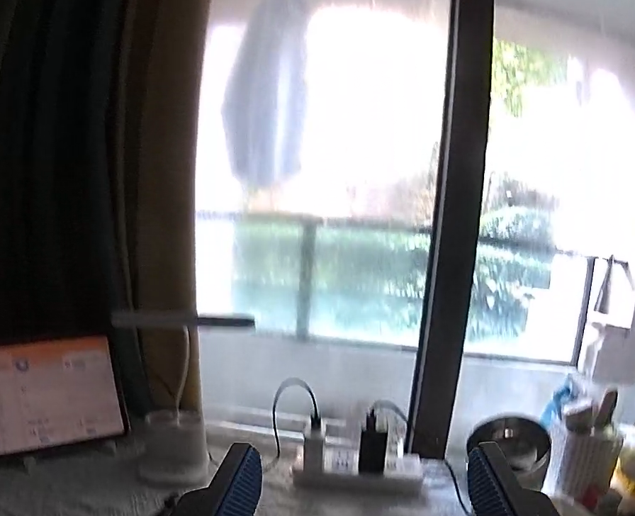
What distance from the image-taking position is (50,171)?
2.085 ft

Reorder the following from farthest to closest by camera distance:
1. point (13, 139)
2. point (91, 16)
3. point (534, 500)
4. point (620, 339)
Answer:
point (620, 339) > point (13, 139) > point (91, 16) > point (534, 500)

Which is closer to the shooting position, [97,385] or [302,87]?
[97,385]

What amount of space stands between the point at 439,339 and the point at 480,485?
648 millimetres

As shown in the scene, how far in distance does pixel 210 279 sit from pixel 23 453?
0.446 m

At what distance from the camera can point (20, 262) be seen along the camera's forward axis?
2.201ft

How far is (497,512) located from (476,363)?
72.6cm

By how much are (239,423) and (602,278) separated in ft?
2.486

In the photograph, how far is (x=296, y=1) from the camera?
73.1 centimetres

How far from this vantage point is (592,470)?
0.476m

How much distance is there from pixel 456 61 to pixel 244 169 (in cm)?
41.4

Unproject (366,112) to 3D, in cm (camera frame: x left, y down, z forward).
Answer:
(-8.1, -26.0, 74.2)

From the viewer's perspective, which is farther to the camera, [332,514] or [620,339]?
[620,339]

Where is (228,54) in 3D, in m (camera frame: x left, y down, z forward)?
(0.171, -0.386, 0.747)

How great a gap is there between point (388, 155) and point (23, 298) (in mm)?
711

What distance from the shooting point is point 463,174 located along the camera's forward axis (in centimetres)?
69.3

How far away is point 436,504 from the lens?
1.701 feet

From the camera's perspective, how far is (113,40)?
1.851ft

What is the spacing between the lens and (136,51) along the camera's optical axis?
0.599m

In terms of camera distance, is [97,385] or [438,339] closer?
[97,385]

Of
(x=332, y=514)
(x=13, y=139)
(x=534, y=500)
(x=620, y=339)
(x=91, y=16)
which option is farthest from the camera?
(x=620, y=339)

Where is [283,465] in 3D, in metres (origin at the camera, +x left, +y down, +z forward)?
(0.057, 0.313, 0.613)

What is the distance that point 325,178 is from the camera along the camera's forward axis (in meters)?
0.756
